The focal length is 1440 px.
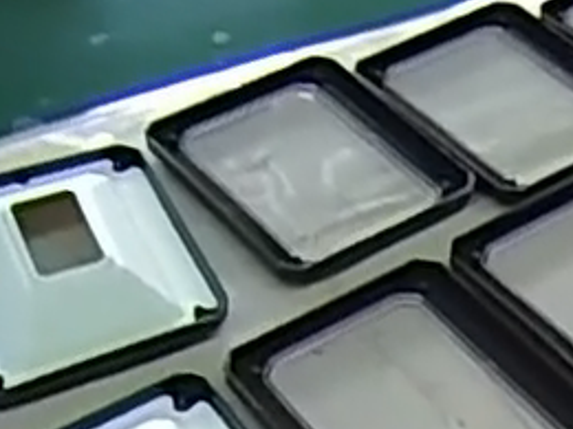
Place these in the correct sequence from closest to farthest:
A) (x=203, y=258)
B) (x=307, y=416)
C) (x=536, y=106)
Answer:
1. (x=307, y=416)
2. (x=203, y=258)
3. (x=536, y=106)

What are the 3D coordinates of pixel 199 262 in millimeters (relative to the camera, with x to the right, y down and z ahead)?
(-23, 13, 396)

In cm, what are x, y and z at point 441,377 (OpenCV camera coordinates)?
(4.0, 4.2, 36.6)

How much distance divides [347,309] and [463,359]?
0.04m

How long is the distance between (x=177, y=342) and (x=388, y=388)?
5.6 cm

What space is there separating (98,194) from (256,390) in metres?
0.08

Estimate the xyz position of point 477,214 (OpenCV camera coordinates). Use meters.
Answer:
(0.055, 0.000, 0.410)

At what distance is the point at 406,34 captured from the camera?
1.592ft

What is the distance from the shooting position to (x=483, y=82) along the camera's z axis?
457 mm

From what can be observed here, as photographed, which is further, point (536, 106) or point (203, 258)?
point (536, 106)

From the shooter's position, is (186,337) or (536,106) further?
(536,106)

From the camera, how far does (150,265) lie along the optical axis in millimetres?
388

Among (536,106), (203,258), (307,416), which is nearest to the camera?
(307,416)

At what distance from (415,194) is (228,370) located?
86mm

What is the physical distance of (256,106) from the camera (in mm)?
449

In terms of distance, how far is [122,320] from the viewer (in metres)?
0.38

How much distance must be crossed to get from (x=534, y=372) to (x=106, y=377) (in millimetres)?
107

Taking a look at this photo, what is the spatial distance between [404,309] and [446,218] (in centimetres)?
3.7

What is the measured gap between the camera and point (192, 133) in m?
0.44

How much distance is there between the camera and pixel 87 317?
14.70 inches

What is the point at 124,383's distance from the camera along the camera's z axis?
1.194ft

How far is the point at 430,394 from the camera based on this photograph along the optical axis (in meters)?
0.36

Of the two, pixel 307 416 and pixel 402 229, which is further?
pixel 402 229
